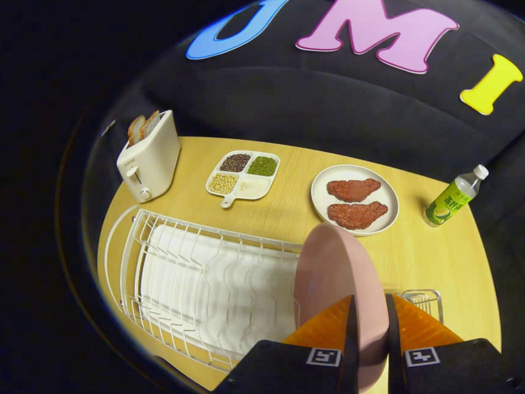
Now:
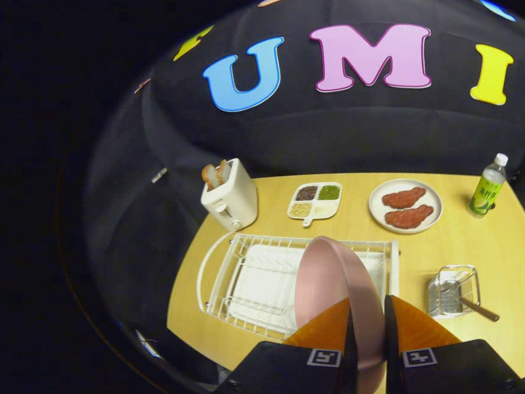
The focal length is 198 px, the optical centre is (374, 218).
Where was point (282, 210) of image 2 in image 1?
[200, 180]
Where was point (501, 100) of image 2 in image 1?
[487, 111]
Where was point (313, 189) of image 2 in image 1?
[245, 158]
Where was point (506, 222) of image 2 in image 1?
[459, 236]
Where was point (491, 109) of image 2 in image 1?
[473, 116]
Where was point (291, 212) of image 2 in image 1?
[210, 185]
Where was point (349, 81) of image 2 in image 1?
[337, 44]
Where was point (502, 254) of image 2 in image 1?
[453, 271]
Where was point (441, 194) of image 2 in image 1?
[397, 192]
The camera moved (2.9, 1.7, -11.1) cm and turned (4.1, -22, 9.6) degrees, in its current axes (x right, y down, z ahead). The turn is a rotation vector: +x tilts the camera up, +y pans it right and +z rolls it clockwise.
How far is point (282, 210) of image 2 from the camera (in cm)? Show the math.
Match in image 1: (200, 180)
Lens distortion: too large to triangulate
Depth ≈ 56.2 cm
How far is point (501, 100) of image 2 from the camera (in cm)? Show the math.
Match in image 1: (487, 111)
Lens distortion: too large to triangulate
Depth ≈ 47.6 cm
